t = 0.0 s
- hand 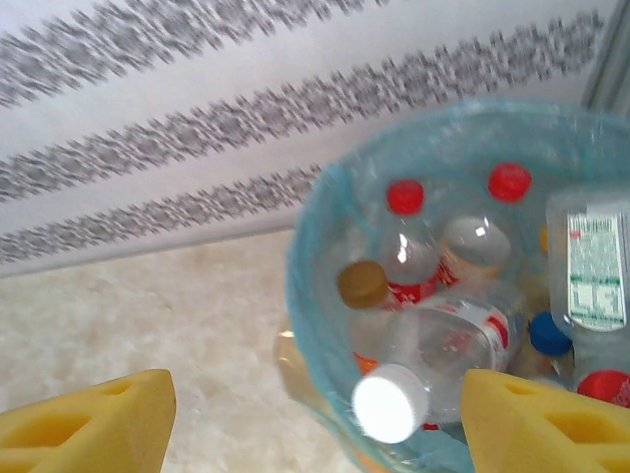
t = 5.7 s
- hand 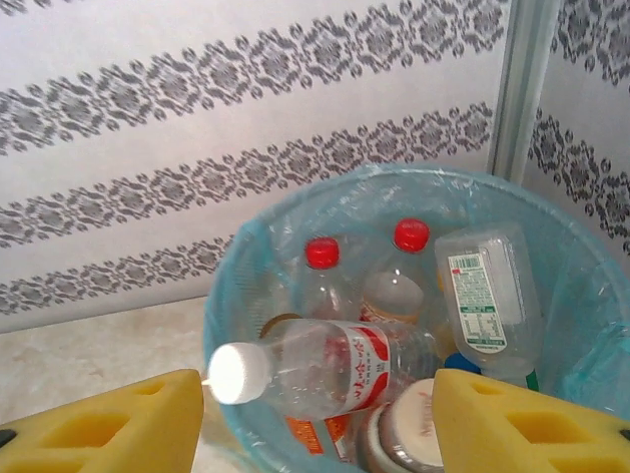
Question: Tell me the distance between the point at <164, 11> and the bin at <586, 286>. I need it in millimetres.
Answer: 443mm

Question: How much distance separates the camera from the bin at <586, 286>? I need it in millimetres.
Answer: 243mm

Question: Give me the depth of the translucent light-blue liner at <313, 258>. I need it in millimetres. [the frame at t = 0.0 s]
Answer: 266mm

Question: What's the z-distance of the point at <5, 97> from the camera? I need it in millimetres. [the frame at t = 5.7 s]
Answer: 439mm

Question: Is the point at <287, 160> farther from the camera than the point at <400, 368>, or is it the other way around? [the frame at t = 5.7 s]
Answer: The point at <287, 160>

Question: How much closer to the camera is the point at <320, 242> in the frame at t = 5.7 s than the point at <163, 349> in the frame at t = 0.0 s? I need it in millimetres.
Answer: 221mm

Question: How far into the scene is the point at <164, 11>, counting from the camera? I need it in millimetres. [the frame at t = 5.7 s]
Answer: 400mm

